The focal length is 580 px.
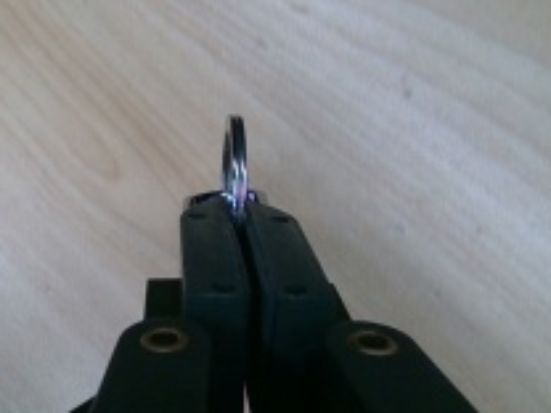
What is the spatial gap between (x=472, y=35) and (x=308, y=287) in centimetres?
13.7

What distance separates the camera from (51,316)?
0.551 ft

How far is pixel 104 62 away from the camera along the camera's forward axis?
0.594 ft

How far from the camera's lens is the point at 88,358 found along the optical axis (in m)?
0.167

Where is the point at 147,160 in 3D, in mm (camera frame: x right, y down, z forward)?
(-40, -14, 177)

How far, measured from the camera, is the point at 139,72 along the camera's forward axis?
0.181 metres

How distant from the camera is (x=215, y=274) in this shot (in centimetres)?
8.2

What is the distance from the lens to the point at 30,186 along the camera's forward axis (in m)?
0.174

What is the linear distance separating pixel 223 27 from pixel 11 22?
70 millimetres

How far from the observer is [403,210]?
0.179 m

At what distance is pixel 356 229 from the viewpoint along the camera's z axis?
17.8 centimetres

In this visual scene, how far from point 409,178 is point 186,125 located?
2.72 inches

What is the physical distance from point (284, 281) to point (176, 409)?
1.04 inches

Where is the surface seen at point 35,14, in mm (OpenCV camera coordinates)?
(-79, -63, 182)

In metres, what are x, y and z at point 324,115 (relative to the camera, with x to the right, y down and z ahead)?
(0.014, -0.028, 0.182)

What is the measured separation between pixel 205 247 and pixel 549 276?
0.417ft

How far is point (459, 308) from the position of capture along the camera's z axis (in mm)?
176

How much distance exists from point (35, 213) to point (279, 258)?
0.115 metres
